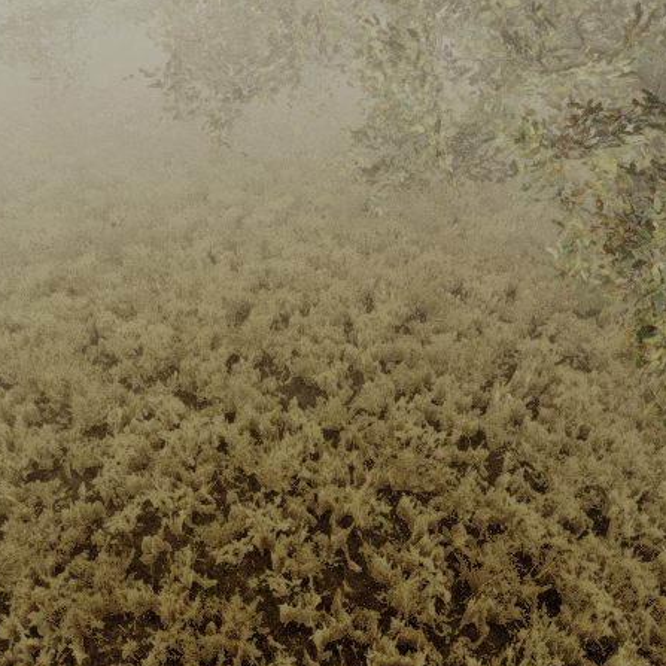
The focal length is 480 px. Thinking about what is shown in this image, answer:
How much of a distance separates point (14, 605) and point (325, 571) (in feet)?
9.70

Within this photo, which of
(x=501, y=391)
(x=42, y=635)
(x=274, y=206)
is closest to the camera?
(x=42, y=635)

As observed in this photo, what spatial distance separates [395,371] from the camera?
6948 millimetres

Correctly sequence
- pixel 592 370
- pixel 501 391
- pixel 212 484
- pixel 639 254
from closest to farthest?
pixel 639 254 < pixel 212 484 < pixel 501 391 < pixel 592 370

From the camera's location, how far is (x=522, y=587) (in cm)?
473

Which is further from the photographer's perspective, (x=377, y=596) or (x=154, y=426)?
(x=154, y=426)

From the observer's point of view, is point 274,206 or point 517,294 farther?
point 274,206

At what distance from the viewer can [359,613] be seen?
15.9 ft

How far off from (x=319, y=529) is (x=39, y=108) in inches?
676

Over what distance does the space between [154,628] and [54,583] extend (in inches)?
40.7

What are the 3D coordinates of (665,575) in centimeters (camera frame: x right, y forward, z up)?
(333, 547, -240)

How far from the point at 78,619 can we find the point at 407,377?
15.1ft

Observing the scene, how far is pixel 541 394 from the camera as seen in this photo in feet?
24.0

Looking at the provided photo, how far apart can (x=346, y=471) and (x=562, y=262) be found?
631cm

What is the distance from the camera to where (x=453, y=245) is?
9173 millimetres

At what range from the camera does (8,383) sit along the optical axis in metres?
6.71

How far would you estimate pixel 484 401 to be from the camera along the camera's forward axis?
6.93m

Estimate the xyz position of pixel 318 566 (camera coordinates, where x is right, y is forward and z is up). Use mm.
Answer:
(-175, 5191, -2352)

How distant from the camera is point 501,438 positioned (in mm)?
6211

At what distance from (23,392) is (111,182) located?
271 inches

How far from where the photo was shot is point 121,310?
7918 millimetres

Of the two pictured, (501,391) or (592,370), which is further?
(592,370)

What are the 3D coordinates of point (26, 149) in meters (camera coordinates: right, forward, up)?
(-8.17, 11.56, 4.86)
